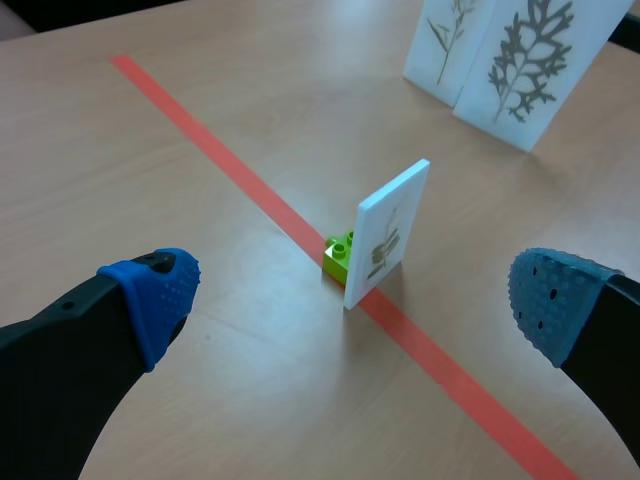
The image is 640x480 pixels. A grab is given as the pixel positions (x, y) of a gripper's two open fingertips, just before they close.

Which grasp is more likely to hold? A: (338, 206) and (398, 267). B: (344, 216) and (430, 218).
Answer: A

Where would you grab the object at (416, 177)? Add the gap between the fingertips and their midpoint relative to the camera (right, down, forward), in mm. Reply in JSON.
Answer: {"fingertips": [[354, 194], [424, 242]], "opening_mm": 53, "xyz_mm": [39, -18, 237]}

